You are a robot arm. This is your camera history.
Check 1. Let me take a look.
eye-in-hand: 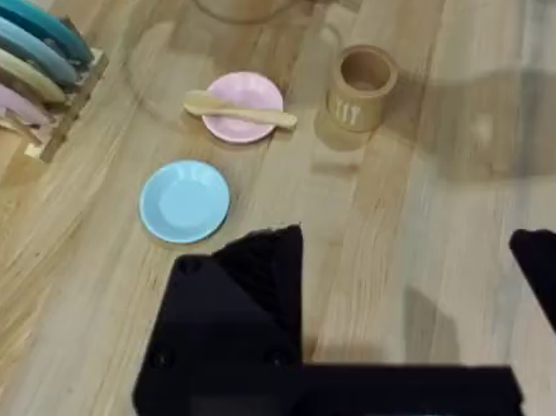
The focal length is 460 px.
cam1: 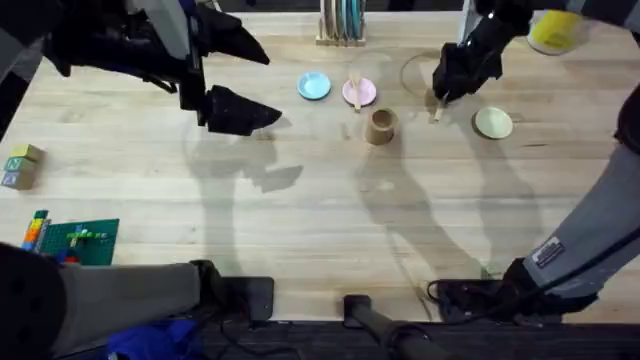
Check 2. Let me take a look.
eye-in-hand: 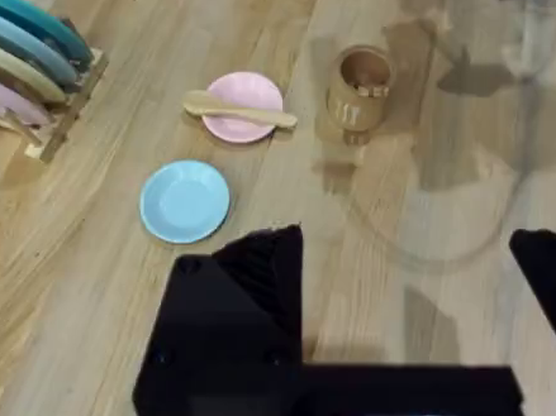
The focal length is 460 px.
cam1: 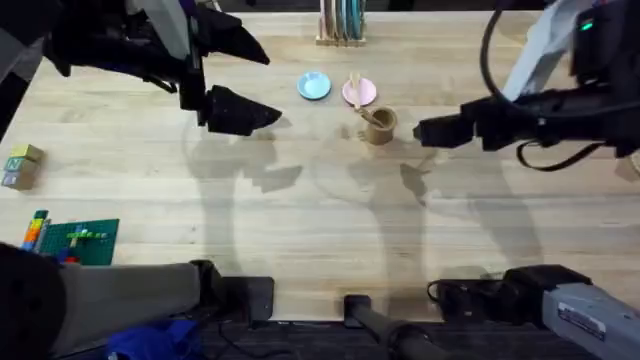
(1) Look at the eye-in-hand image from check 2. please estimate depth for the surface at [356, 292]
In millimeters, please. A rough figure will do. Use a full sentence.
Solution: The distance from the camera to the surface at [356, 292] is 390 mm.
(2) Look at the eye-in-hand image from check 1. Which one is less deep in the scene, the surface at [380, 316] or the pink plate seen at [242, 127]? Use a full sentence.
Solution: Of the surface at [380, 316] and the pink plate seen at [242, 127], the camera is closer to the surface at [380, 316].
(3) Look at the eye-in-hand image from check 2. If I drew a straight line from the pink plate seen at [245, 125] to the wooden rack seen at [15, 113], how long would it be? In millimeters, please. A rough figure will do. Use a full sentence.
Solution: Taking depth into account, the pink plate seen at [245, 125] and the wooden rack seen at [15, 113] are 193 mm apart.
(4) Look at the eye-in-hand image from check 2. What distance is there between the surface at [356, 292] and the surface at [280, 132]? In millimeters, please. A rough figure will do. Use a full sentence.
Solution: The Euclidean distance from the surface at [356, 292] to the surface at [280, 132] measures 170 mm.
